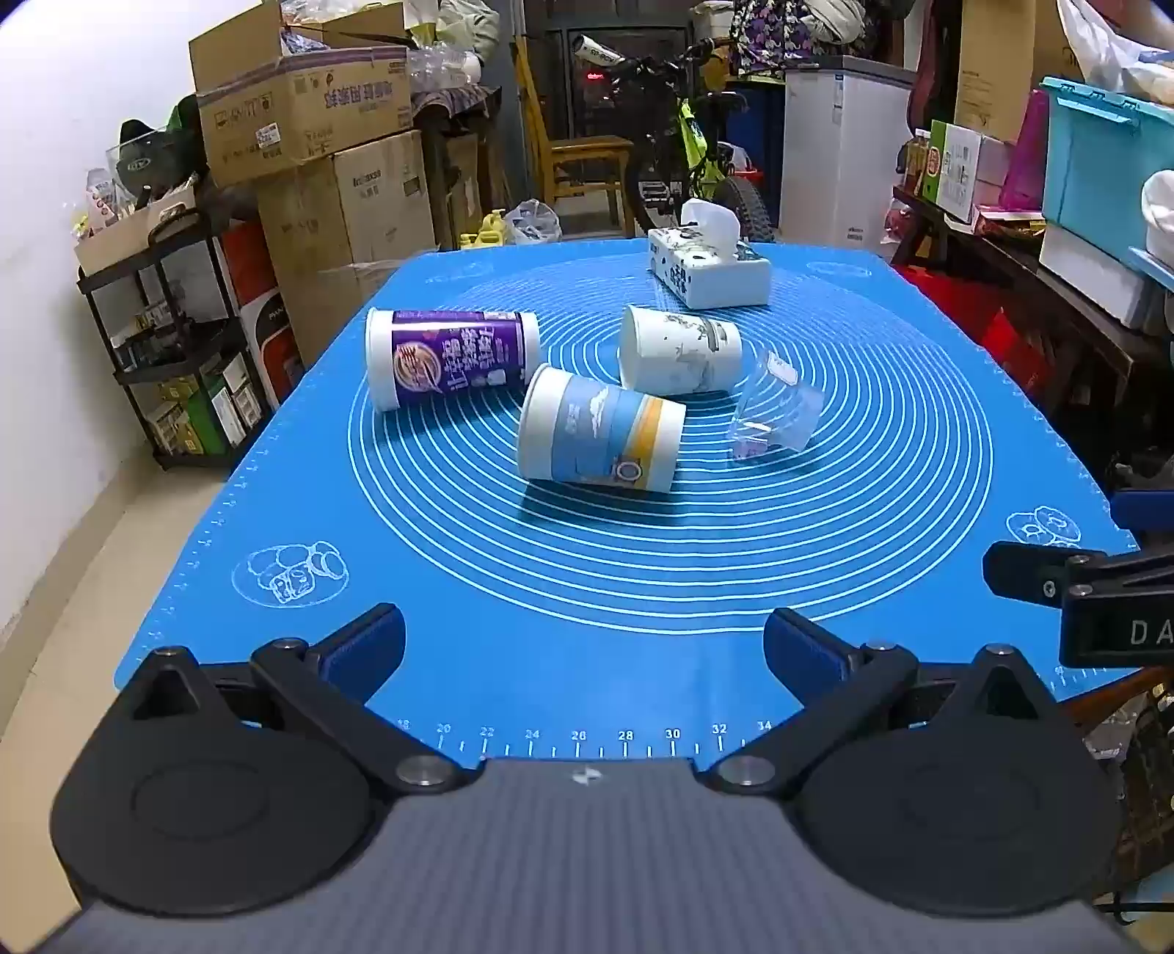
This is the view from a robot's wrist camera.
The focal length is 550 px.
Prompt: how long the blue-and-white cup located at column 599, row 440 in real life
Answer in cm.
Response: That's around 8.5 centimetres.

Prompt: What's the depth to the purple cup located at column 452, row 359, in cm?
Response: It's roughly 36.6 centimetres from the lens.

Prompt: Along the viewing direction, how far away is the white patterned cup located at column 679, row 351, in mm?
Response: It's roughly 359 millimetres from the lens.

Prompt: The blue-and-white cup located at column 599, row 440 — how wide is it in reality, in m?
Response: My estimate is 0.056 metres.

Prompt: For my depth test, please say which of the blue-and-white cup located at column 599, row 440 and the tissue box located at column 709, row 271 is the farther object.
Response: The tissue box is the more distant one.

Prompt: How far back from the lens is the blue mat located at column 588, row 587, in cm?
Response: 27.0 centimetres or so.

